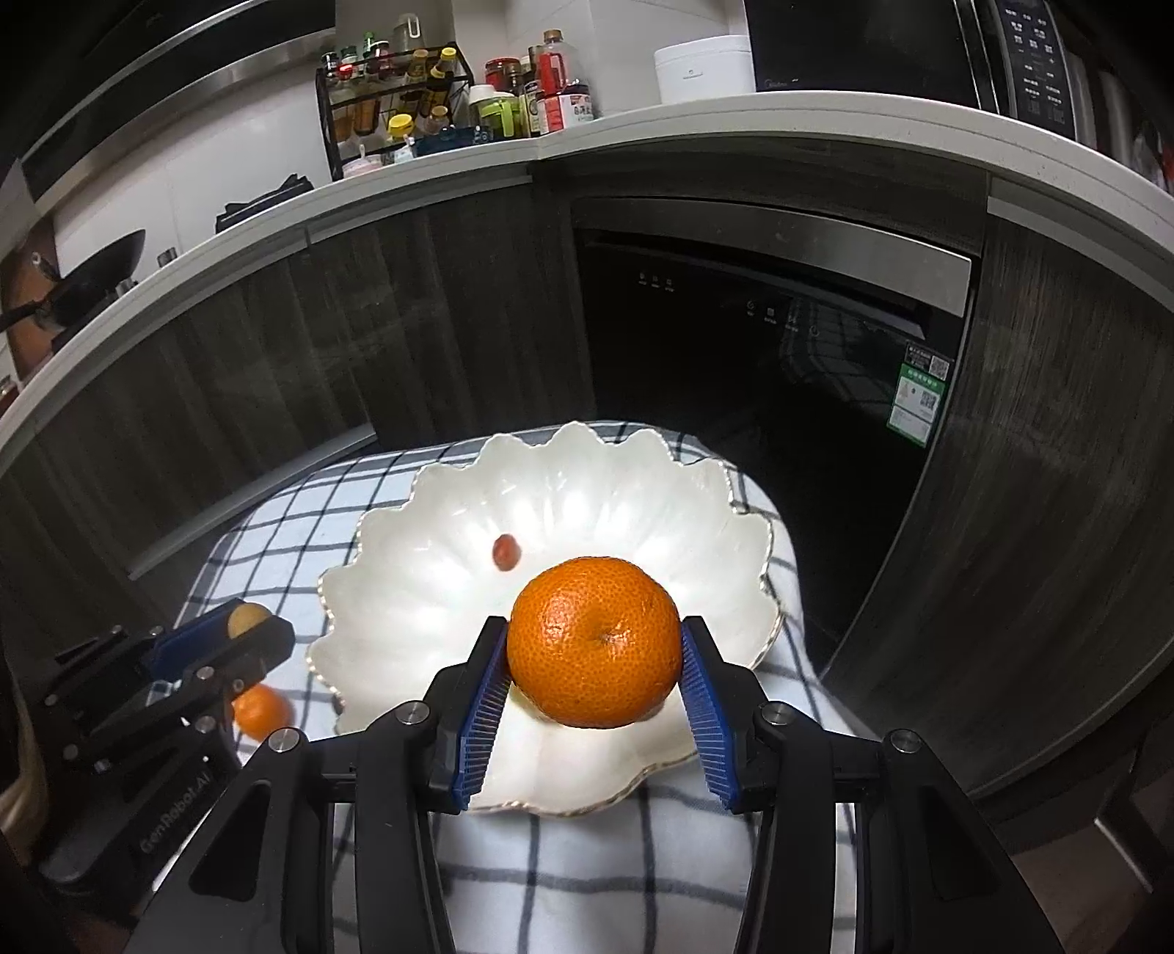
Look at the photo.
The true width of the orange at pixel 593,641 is 4.3 centimetres.
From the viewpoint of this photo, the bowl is 31.5 centimetres away.
